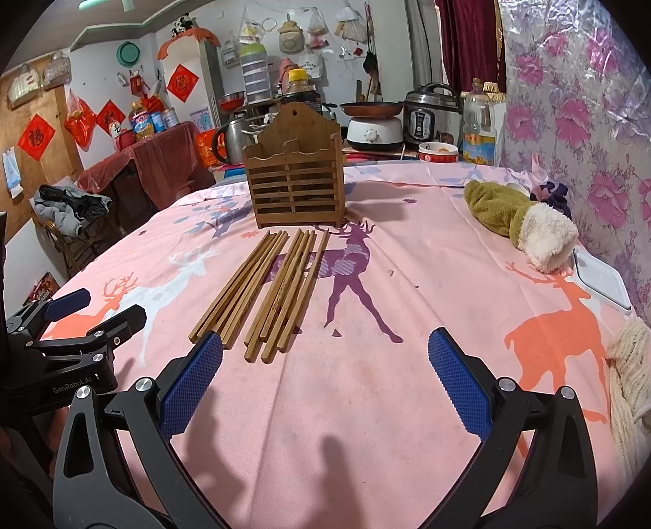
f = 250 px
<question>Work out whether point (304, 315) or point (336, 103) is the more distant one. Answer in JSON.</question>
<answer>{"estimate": "point (336, 103)"}</answer>
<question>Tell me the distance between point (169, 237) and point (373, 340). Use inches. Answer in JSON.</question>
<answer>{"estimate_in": 17.0}</answer>
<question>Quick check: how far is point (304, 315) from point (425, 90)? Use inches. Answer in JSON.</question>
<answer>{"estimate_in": 39.8}</answer>
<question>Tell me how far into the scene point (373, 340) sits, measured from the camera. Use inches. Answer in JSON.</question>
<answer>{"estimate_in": 7.5}</answer>
